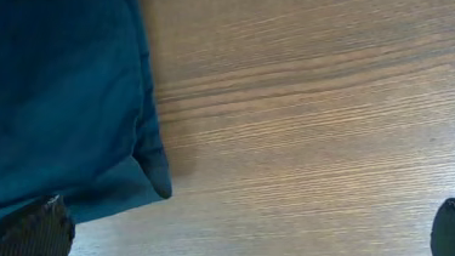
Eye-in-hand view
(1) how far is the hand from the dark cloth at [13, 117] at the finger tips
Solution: 0.379m
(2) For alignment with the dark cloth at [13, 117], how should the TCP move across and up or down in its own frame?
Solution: left: 0.239m; down: 0.131m
